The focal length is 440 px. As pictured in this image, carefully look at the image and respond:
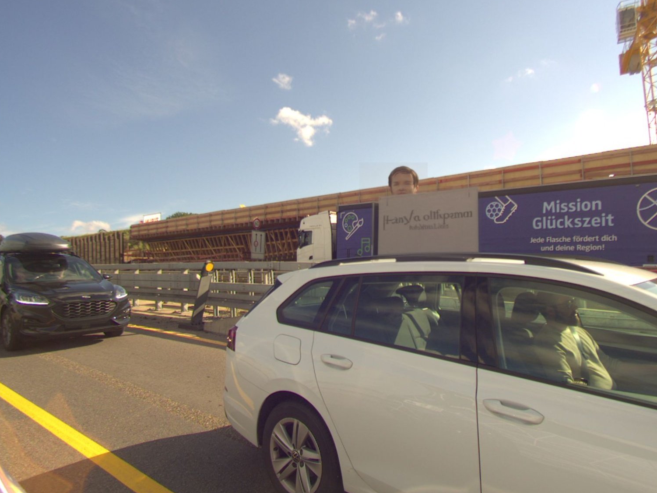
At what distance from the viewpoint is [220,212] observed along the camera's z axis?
37.2 m

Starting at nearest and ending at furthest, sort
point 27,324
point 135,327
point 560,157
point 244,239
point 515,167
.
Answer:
point 27,324, point 135,327, point 560,157, point 515,167, point 244,239

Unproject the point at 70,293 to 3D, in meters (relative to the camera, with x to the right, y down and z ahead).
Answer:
(-4.39, 0.77, 7.52)

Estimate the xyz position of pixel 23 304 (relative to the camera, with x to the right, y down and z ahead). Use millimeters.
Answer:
(-4968, 911, 7219)

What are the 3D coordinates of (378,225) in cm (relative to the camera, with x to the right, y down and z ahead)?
(232, -95, 1991)

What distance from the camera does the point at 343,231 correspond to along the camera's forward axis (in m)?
21.2

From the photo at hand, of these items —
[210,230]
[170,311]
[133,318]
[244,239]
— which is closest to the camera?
[133,318]

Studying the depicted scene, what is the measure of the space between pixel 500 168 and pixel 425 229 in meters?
6.73

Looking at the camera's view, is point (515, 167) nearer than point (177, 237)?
Yes

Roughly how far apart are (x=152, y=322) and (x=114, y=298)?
9.33 feet

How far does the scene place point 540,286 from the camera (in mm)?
1834

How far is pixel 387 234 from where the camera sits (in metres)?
19.6

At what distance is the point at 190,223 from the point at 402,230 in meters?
26.4

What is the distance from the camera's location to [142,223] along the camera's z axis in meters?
49.4

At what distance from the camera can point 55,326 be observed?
7.38 metres

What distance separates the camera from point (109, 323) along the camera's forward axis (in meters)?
7.92

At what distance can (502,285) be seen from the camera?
2016mm

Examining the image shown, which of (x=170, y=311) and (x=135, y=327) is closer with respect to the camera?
(x=135, y=327)

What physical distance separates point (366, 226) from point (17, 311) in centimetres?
1496

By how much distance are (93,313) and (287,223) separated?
2511 cm

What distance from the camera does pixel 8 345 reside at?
737 centimetres

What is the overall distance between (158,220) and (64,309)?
38.4m

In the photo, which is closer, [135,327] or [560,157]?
[135,327]
